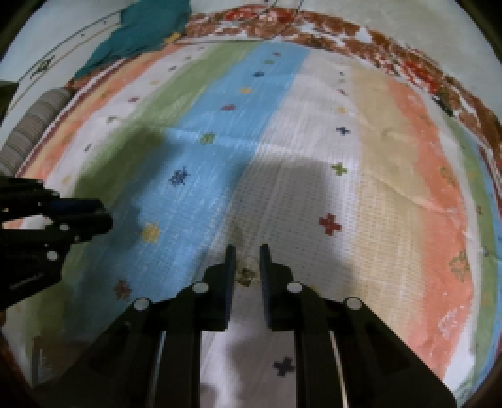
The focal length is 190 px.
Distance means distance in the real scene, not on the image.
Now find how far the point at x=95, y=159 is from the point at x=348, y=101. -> 14.6 inches
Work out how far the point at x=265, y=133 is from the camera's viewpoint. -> 7.7 inches
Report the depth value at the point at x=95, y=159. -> 7.6 inches
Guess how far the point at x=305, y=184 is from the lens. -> 6.4 inches
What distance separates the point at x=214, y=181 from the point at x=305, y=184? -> 3.2 inches
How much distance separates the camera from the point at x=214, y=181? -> 6.7 inches
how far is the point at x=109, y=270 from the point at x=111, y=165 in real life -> 5.0 inches
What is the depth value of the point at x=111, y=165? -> 7.3 inches
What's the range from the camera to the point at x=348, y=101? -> 9.1 inches
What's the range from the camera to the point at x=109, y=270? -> 5.2 inches
